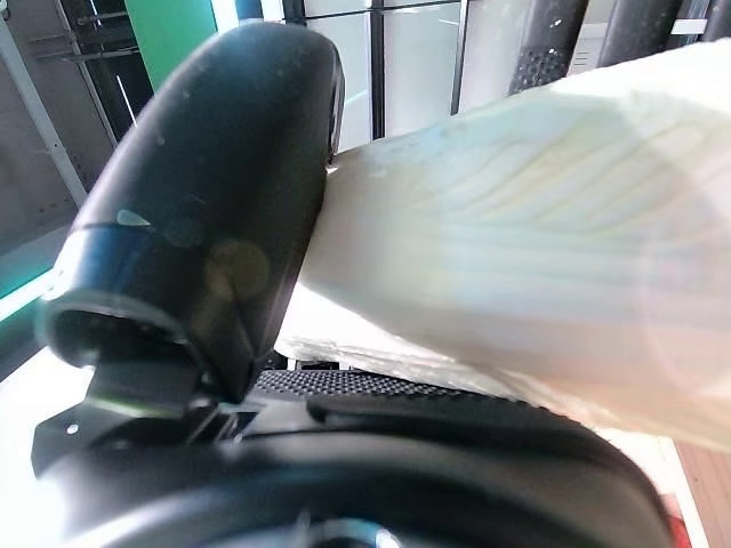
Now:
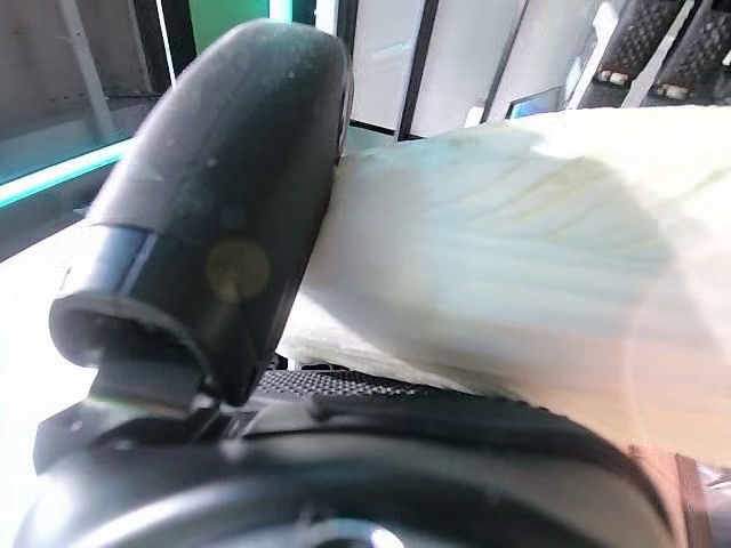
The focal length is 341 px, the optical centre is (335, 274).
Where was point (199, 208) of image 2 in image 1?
moved
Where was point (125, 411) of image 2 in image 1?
moved
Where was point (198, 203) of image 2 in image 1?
moved
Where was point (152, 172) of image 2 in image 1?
moved
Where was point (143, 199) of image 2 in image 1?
moved
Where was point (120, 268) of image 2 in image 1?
moved
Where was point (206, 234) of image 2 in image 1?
on the gripper
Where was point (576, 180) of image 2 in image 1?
moved
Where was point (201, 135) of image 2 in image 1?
moved
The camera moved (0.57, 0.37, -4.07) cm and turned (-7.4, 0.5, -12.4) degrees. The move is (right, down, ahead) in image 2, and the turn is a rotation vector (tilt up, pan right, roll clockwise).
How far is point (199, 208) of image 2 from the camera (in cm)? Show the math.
In image 1: it moved, so can't triangulate
Depth: about 5.5 cm
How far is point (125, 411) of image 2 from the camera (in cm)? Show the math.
In image 1: it moved, so can't triangulate
Depth: about 5.1 cm
